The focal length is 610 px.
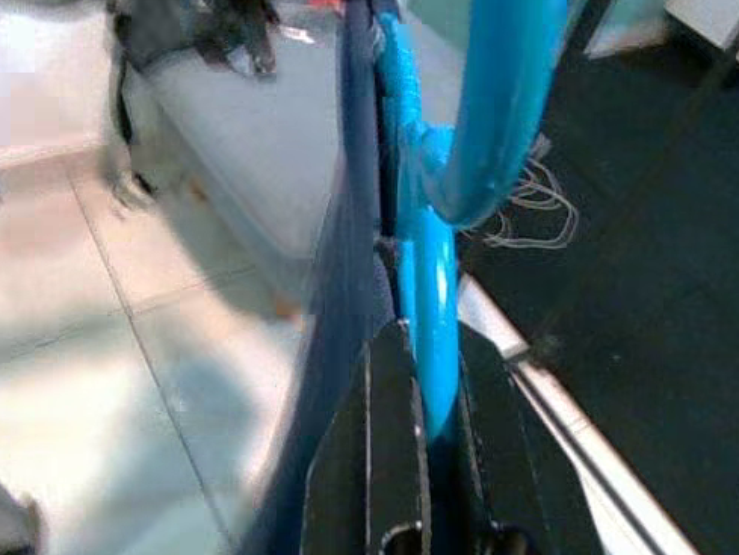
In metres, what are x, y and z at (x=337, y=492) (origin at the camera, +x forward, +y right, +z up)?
(0.068, -0.004, -0.024)

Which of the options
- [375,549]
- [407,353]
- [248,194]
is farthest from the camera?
[248,194]

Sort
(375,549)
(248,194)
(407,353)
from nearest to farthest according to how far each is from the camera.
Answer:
(375,549) < (407,353) < (248,194)

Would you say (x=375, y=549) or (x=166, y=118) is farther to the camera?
(x=166, y=118)

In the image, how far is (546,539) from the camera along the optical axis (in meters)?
0.064

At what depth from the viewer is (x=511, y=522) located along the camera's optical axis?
2.53 inches

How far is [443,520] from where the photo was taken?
73mm

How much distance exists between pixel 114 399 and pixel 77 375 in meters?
0.077

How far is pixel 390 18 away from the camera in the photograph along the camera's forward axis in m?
0.164

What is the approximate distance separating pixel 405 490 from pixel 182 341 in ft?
3.495

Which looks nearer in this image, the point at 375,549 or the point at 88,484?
the point at 375,549

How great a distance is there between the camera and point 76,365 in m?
1.017

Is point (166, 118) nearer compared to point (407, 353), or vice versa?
point (407, 353)

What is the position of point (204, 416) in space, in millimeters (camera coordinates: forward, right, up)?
(1001, -271, -226)

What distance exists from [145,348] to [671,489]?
3.020ft

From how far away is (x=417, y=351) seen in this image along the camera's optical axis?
0.082 meters

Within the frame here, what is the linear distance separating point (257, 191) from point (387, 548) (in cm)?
80.3

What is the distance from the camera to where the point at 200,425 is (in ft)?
3.248

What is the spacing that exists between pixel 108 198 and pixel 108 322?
0.308m

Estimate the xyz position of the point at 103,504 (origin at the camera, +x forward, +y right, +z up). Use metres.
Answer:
(0.901, -0.392, -0.332)

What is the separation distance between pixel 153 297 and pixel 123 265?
0.099m

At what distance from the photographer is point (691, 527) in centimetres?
98.6

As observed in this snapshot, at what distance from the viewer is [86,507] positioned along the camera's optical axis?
2.933ft
